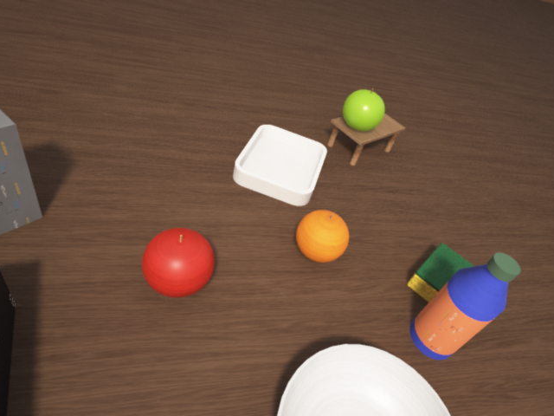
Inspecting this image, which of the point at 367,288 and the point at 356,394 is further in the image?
the point at 367,288

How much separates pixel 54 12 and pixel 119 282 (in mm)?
830

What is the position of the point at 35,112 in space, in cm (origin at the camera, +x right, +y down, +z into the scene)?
(-41.3, -16.4, 66.4)

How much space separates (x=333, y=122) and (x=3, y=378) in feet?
2.070

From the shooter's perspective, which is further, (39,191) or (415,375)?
(39,191)

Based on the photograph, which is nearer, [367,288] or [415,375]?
[415,375]

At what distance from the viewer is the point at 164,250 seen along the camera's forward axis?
1.395 ft

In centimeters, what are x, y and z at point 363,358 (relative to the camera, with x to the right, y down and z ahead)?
(9.8, 17.1, 42.2)

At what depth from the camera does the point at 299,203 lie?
0.635 metres

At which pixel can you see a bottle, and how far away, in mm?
(463, 307), 416 mm

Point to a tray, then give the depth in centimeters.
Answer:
(280, 165), 70.6 centimeters

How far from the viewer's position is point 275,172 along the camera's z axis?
68.8cm

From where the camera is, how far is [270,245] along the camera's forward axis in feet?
1.844

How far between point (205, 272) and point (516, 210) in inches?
27.29

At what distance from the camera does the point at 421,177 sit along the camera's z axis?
0.792 m

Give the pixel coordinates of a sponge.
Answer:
(437, 271)

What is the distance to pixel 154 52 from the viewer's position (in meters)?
0.923

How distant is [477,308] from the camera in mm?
405

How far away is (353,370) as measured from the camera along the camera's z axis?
42.3 cm

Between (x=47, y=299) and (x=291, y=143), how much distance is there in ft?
1.609
